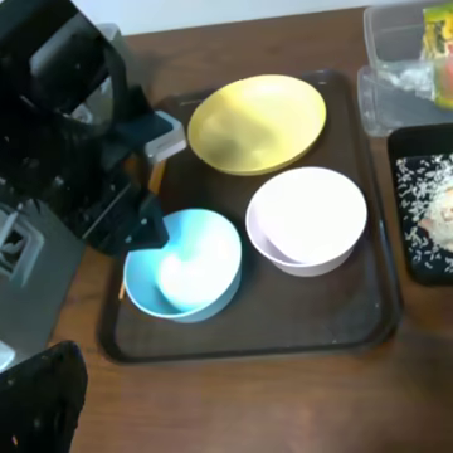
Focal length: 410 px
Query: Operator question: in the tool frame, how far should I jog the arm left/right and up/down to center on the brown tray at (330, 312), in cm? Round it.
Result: Right: 5 cm, down: 17 cm.
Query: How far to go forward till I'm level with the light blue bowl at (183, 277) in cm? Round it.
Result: Approx. 31 cm.
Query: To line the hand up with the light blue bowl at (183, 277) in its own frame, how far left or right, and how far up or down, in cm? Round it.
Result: Left: 11 cm, down: 17 cm.
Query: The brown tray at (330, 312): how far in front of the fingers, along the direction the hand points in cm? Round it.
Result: Approx. 25 cm.
